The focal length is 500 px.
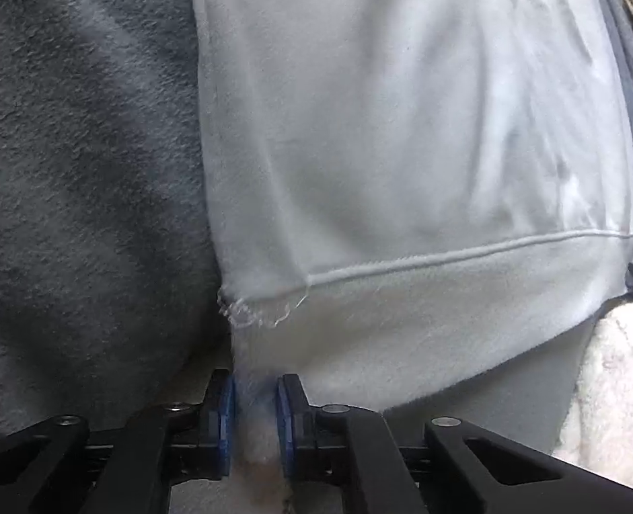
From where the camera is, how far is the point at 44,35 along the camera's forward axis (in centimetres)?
10.3

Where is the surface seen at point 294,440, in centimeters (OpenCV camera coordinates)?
(-0.4, 3.8, 10.0)

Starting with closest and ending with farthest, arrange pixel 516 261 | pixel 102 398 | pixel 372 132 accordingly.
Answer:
1. pixel 102 398
2. pixel 372 132
3. pixel 516 261

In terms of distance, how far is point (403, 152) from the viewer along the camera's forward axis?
18.1 centimetres

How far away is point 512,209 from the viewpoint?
0.237 m

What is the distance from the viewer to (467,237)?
0.207 meters

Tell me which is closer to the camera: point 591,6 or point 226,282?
point 226,282

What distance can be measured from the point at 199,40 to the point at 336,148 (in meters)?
0.055

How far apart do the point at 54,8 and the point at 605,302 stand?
1.418 feet

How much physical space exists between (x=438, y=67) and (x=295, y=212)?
0.353 ft

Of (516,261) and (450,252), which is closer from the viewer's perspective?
(450,252)

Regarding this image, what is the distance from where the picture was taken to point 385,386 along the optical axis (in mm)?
171

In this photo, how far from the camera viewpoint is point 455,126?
0.679 ft

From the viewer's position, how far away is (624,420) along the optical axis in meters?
0.290

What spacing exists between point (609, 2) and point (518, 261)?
67.6cm

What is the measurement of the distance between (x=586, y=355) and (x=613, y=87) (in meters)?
0.282

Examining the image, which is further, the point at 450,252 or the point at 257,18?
the point at 450,252

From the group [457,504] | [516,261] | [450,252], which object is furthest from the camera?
[516,261]

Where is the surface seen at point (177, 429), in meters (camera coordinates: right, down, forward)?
(-0.028, 0.035, 0.095)

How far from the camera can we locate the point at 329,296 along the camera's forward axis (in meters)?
0.153

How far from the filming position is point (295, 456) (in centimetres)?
9.7

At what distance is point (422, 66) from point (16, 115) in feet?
0.511

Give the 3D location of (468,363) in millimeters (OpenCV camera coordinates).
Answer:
(66, 45, 206)
